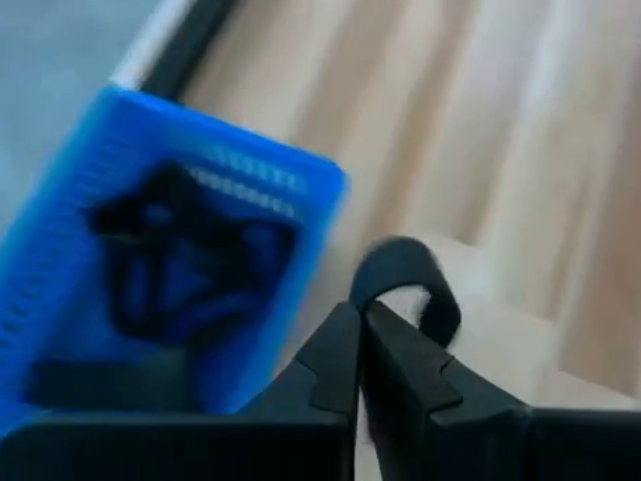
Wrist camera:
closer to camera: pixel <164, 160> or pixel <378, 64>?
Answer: Pixel <164, 160>.
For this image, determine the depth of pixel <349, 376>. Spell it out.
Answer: Sixty-eight millimetres.
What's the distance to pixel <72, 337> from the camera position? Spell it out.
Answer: Two hundred twelve millimetres.
